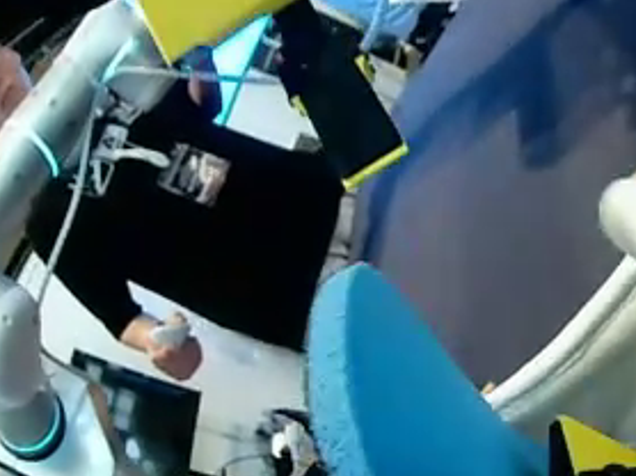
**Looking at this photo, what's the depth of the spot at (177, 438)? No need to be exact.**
The camera is 248 centimetres from the spot at (177, 438).

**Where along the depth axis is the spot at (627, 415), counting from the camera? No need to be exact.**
Its depth is about 11 centimetres.

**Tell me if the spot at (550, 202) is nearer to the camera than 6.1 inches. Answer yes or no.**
no

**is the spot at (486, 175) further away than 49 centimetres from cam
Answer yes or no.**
no

